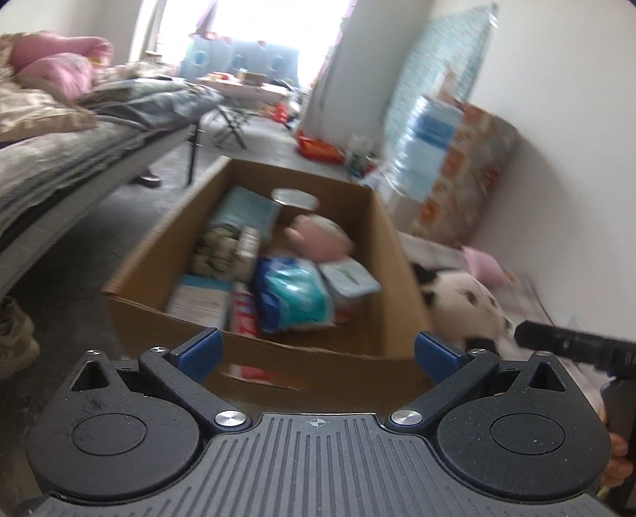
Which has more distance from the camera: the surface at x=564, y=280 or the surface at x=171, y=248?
the surface at x=564, y=280

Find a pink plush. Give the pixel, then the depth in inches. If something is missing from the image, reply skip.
x=322, y=235, 17.4 inches

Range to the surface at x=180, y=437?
roughly 2.0 inches

